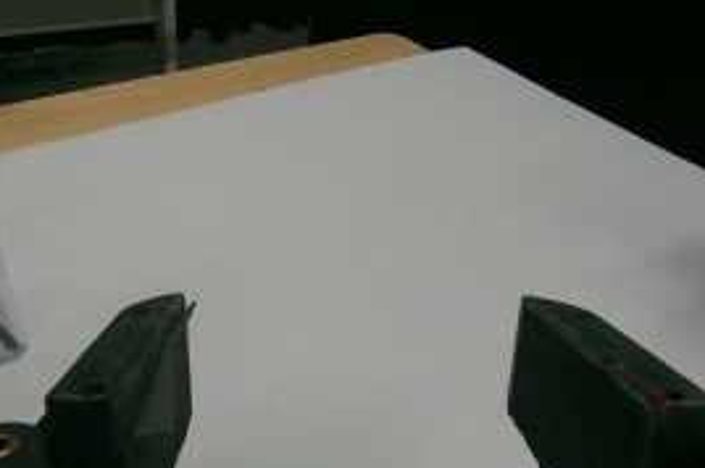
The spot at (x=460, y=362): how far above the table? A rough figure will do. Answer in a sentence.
Its height is 0.00 metres.
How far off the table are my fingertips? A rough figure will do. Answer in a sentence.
The drop is 0.13 metres.
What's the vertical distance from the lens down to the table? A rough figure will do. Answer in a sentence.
The camera is at 0.22 metres.
